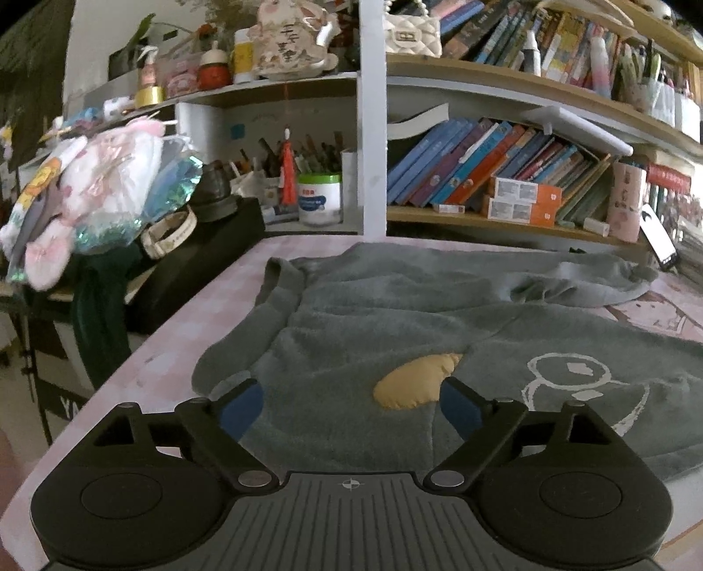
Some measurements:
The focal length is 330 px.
* **point (578, 333) camera distance:** 0.256 m.
* **point (621, 371) range from camera:** 0.208 m.
* **point (420, 342) depth (from camera):** 0.246 m.
* **point (246, 303) distance from lens:** 0.337 m.
* **point (246, 89) distance from lens:** 0.535 m.
* **camera depth of point (210, 141):** 0.690 m.
